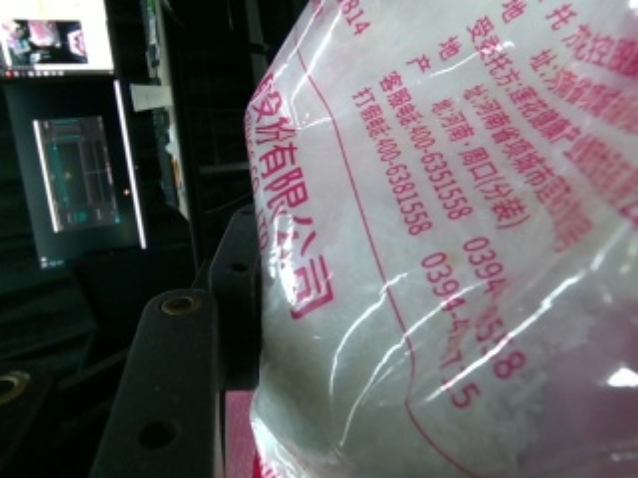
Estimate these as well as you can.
Q: which one is more distant the surface at x=104, y=42 or the surface at x=54, y=317
1) the surface at x=104, y=42
2) the surface at x=54, y=317
A: 2
Q: depth of the surface at x=100, y=124
1) 0.95 metres
2) 1.44 metres
A: 2
Q: between the surface at x=150, y=136 and the surface at x=184, y=162 which is further from camera
1) the surface at x=184, y=162
2) the surface at x=150, y=136
A: 2
Q: Need depth of the surface at x=38, y=212 from the camera.
1) 2.88 metres
2) 1.47 metres
A: 2
Q: What's the distance from my viewpoint to the surface at x=48, y=118?
1) 1.40 metres
2) 0.66 metres
A: 1
